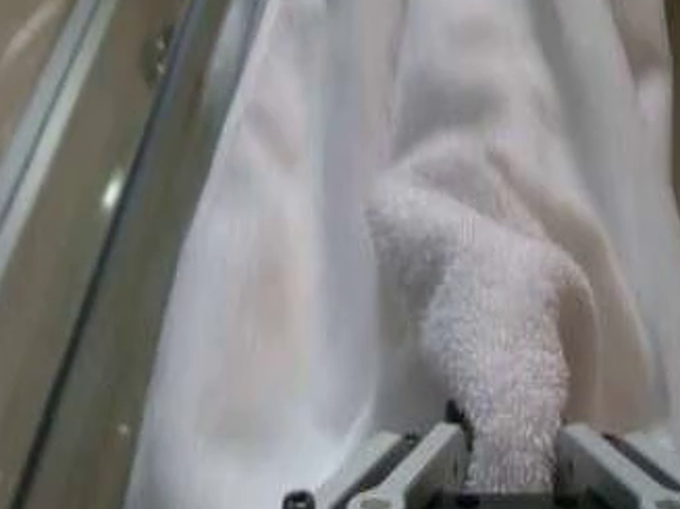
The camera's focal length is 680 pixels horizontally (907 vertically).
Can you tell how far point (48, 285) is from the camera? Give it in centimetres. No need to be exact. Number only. 90
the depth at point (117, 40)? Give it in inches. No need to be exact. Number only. 41
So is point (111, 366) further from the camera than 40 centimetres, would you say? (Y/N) Y.
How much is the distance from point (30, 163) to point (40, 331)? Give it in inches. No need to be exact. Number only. 7
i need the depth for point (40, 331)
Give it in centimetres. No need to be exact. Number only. 88
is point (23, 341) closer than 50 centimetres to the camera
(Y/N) N.
